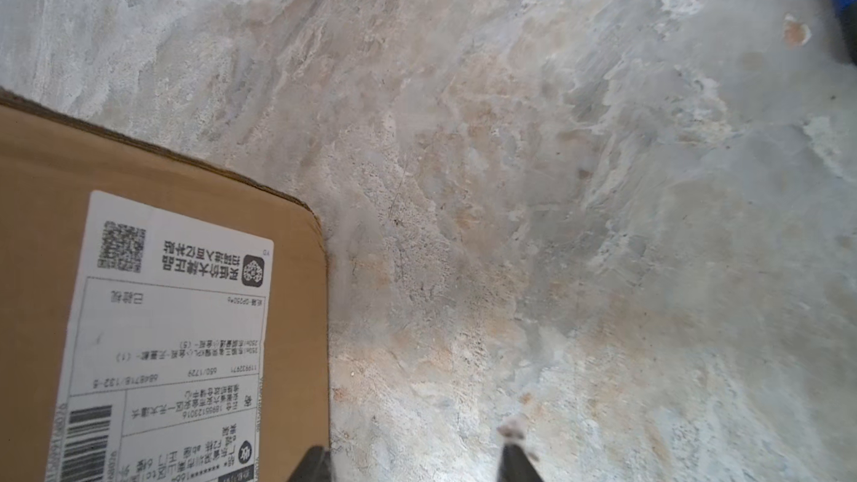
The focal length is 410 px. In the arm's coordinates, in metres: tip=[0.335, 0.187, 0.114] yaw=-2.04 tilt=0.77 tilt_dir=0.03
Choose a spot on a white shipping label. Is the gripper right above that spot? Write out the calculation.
White shipping label: at (154, 439)
Where the gripper would land: (495, 397)
Offset right in the image ≈ -0.084 m
Offset up in the image ≈ -0.002 m
Image right, in the arm's axes = (cos(yaw), sin(yaw)) = (cos(-2.04), sin(-2.04)) = (-0.452, -0.892)
Image up, in the arm's axes = (-sin(yaw), cos(yaw)) = (0.892, -0.452)
Move = offset right × image right + offset up × image up = -0.084 × (-0.452, -0.892) + (-0.002) × (0.892, -0.452) = (0.036, 0.076) m
New position = tip + move = (0.335, 0.187) + (0.036, 0.076) = (0.371, 0.263) m
Distance to move = √(0.036² + 0.076²) = 0.084 m
Lined up (within 0.02 m)? 0.084 ≥ 0.02, so no
